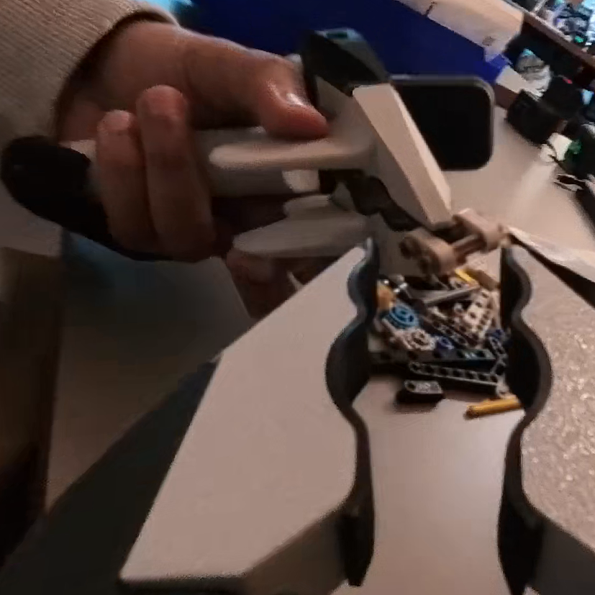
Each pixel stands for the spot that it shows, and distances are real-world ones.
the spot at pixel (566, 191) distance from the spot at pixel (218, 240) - 58.0 cm.
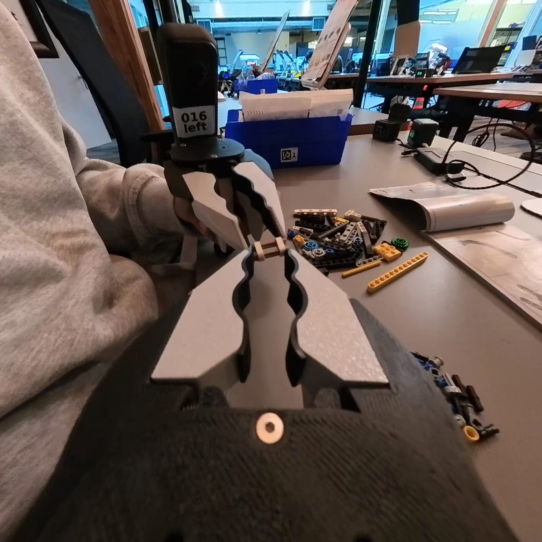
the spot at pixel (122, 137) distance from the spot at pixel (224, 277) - 114.3 cm.
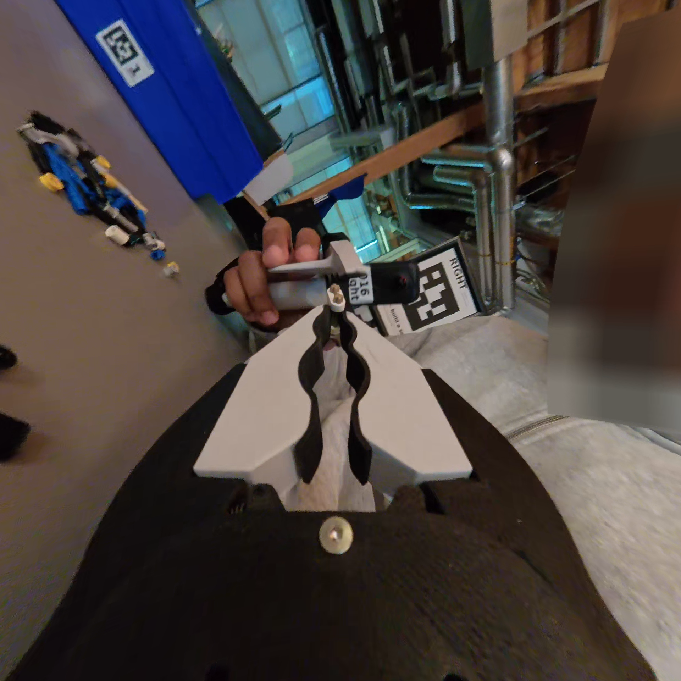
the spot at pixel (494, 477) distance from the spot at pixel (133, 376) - 14.8 cm.
